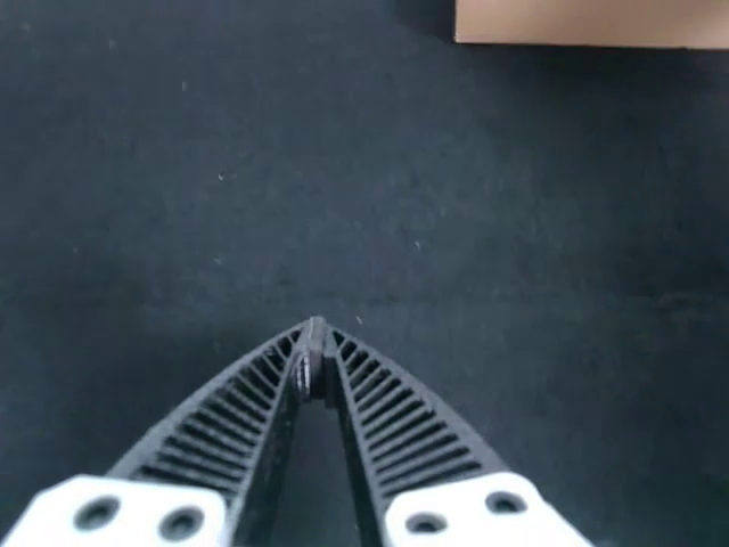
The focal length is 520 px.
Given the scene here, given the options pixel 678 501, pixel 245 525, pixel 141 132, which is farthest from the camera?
pixel 141 132

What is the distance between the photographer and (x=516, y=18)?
8.56 inches

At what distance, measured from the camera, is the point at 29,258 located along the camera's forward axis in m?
0.187

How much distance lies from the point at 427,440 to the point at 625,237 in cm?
13.8

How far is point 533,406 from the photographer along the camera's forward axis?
0.160 metres

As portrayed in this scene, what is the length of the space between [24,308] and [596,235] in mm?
202

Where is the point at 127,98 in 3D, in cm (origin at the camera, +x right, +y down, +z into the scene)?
(-9.6, -7.1, 22.1)

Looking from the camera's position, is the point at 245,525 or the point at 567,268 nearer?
the point at 245,525

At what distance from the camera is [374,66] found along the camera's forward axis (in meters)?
0.227

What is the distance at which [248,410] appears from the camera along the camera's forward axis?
3.79 inches

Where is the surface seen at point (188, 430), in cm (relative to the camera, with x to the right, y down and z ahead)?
(-2.8, 2.8, 8.8)

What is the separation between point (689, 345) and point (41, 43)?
11.45 inches

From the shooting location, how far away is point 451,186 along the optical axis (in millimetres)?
198

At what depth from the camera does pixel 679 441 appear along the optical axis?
0.509 feet

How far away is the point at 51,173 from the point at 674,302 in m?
0.234

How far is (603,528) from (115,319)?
16.2 cm

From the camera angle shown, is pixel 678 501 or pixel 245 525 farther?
pixel 678 501

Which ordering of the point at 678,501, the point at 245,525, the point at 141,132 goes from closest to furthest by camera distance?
the point at 245,525 → the point at 678,501 → the point at 141,132

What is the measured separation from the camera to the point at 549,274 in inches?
7.12

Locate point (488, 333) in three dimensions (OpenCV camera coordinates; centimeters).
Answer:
(4.4, 2.2, 17.1)

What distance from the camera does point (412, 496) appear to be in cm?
7.5

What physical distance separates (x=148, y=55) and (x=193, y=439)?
0.202 metres

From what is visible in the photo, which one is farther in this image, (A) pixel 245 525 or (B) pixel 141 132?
(B) pixel 141 132
